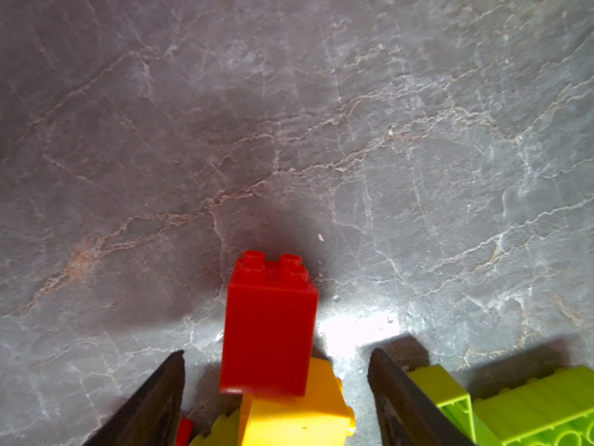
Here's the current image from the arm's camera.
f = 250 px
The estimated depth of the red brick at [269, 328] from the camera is 8.8 cm.
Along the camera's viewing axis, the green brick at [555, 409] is 12.9 cm out.
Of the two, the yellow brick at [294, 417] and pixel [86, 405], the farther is pixel [86, 405].
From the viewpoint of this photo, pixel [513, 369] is 14.5 cm away.
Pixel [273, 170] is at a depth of 11.2 cm.
